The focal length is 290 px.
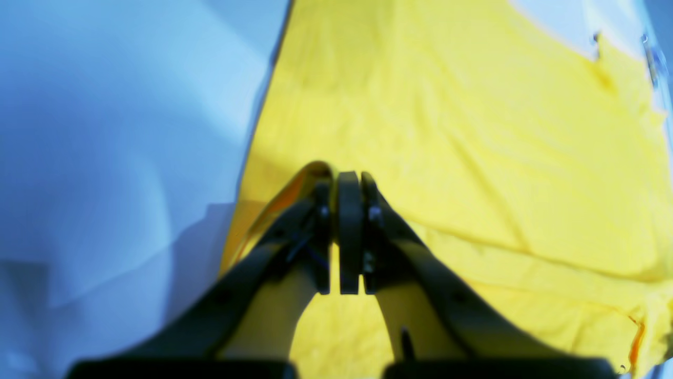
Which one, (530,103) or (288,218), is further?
(530,103)

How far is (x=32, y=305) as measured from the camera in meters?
0.122

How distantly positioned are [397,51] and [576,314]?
0.965ft

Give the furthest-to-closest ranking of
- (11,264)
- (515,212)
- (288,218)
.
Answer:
(515,212)
(11,264)
(288,218)

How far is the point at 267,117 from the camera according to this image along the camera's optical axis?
17.9 centimetres

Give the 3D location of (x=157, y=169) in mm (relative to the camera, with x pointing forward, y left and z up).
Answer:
(150, 97, 12)

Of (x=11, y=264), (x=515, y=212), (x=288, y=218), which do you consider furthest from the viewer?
(x=515, y=212)

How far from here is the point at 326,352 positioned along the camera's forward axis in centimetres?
17.4

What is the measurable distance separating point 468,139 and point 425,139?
0.048m

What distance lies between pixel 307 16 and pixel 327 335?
0.709 ft

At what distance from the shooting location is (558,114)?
12.72 inches

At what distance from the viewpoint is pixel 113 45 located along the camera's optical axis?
0.497ft

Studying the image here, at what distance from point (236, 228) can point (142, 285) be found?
0.051 metres

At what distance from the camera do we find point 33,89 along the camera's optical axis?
135 millimetres

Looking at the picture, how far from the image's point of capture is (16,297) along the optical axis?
0.395 ft

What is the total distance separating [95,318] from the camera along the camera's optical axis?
13.0 cm

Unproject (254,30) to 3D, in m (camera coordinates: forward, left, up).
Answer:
(0.186, 0.057, 0.106)

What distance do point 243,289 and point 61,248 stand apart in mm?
127

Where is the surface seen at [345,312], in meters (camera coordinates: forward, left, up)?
(0.181, -0.002, -0.076)

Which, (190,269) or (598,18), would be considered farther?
(598,18)

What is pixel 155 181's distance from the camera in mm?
148

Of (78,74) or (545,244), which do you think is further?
(545,244)

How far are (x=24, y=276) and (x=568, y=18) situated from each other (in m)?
0.575
